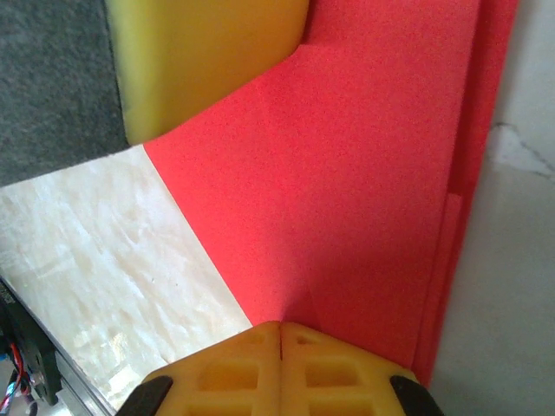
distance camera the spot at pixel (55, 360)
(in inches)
About 11.0 in.
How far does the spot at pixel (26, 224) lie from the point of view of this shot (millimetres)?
I'd say 228 mm.
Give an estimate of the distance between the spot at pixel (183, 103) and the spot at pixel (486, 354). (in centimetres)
About 6.8 cm.
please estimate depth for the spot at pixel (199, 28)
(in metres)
Close to 0.046 m.
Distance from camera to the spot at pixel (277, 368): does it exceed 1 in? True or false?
True
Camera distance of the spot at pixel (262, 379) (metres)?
0.064 m.
